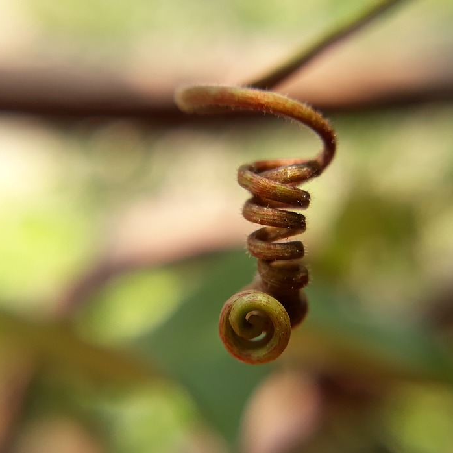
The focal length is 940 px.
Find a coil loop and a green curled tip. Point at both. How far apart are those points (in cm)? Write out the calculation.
Coil loop: at (267, 208), depth ≈ 6.8 cm
Green curled tip: at (254, 327), depth ≈ 6.5 cm
Difference in the image plane ≈ 0.8 cm
Depth difference = 6.8 - 6.5 = 0.3 cm
Straight-line distance = √(difference in the image plane² + depth difference²) = √(0.8² + 0.3²) = 0.9 cm
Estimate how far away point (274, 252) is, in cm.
6.7
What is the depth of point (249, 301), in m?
0.06
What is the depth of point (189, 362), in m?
0.10
